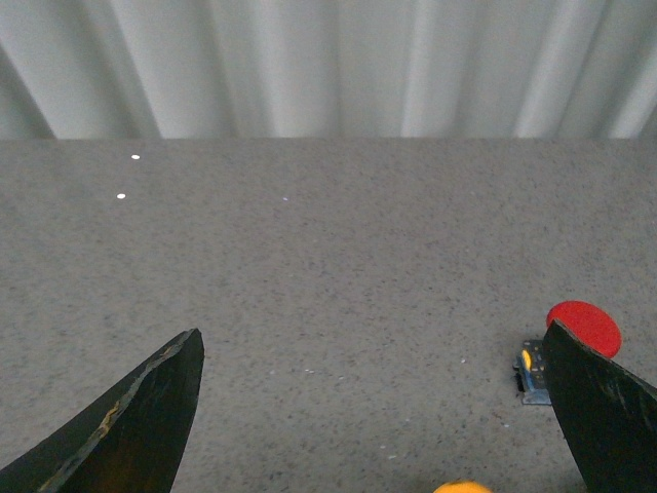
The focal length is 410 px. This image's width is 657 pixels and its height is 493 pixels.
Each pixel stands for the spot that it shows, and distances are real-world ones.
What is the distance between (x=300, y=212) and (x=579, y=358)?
364mm

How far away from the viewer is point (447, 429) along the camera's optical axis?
26.8cm

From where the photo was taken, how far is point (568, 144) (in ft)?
1.656

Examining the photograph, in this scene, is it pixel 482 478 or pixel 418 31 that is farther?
pixel 418 31

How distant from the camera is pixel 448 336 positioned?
0.318m

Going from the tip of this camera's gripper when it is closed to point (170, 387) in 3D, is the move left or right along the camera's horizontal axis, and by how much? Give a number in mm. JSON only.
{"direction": "left", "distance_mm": 40}

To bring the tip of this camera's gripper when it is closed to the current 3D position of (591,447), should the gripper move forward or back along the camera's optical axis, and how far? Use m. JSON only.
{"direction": "back", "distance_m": 0.019}

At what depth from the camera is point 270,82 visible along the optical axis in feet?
1.603

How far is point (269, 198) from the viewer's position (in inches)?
17.84

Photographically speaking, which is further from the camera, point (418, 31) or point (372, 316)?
point (418, 31)

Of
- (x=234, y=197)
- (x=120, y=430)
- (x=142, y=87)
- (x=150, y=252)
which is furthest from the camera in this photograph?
(x=142, y=87)

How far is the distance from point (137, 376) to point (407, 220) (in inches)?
14.28

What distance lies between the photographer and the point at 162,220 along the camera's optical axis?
1.430 feet

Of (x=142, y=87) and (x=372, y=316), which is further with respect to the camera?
(x=142, y=87)

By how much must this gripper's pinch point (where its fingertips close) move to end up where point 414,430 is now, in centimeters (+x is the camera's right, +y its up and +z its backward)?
(4.8, -9.6, -16.7)

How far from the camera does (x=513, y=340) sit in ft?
1.025

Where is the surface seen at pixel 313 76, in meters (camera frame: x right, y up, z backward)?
(-0.017, 0.208, -0.482)

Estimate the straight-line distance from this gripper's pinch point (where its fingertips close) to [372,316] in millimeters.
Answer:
236

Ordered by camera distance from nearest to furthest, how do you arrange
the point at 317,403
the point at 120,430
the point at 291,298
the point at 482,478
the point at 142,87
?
the point at 120,430 → the point at 482,478 → the point at 317,403 → the point at 291,298 → the point at 142,87

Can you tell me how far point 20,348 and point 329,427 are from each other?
0.854 ft

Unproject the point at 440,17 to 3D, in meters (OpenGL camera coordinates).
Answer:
(0.118, 0.244, -0.424)

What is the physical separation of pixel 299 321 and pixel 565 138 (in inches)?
16.62

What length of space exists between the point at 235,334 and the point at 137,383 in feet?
0.850

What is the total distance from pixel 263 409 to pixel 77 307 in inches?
7.83

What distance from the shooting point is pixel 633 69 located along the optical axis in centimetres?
45.7

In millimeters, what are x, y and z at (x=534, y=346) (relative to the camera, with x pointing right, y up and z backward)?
(134, -61, -264)

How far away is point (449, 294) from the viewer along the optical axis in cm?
34.6
